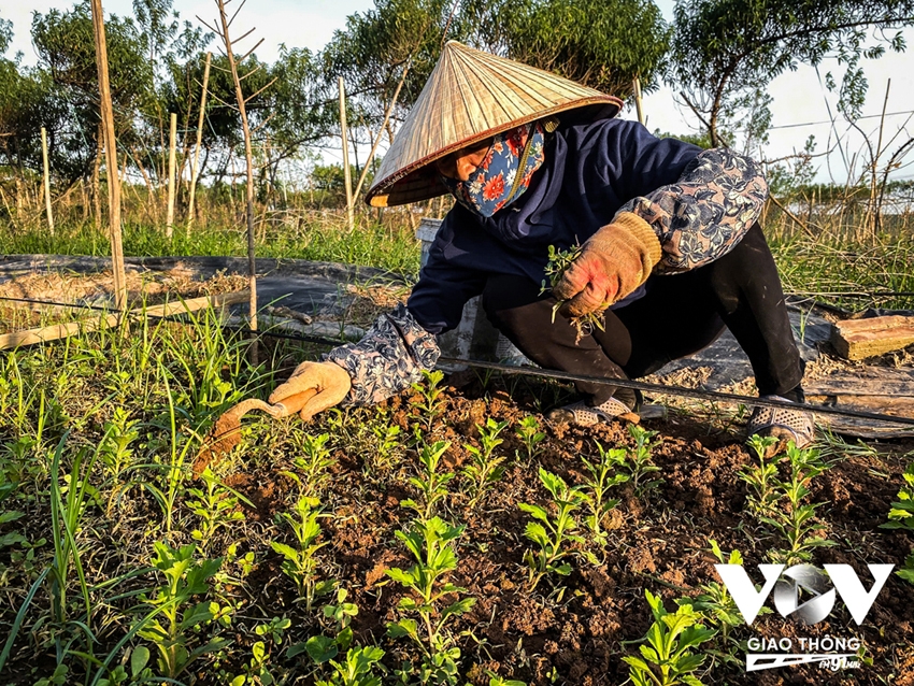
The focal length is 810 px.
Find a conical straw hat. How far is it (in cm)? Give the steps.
Position in the image: (469, 116)
Edge pixels: (366, 198), (551, 73)
Size in the image = √((551 - 366)² + (198 - 73)²) = 223 px
Physical size ≈ 37.2 cm
Depth = focal length · physical size / size in the image = 810 · 37.2 / 223 = 135.1 cm
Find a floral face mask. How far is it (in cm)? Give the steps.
Position in the image: (501, 171)
Edge pixels: (465, 206), (542, 130)
Size in the image = √((542 - 465)² + (206 - 130)²) = 108 px
Physical size ≈ 18.8 cm
Depth = focal length · physical size / size in the image = 810 · 18.8 / 108 = 141.0 cm
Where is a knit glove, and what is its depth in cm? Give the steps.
Position in the image: (609, 266)
Edge pixels: (560, 313), (650, 226)
Size in the image = √((650 - 560)² + (313 - 226)²) = 125 px
Physical size ≈ 17.6 cm
Depth = focal length · physical size / size in the image = 810 · 17.6 / 125 = 114.0 cm
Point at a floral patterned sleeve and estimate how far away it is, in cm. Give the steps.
Position in the image: (703, 209)
Edge pixels: (655, 268), (757, 165)
Size in the image = √((757 - 655)² + (268 - 165)²) = 145 px
Physical size ≈ 21.7 cm
Depth = focal length · physical size / size in the image = 810 · 21.7 / 145 = 121.2 cm
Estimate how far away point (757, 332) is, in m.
1.365
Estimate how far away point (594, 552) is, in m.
1.125
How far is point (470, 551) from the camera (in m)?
1.155
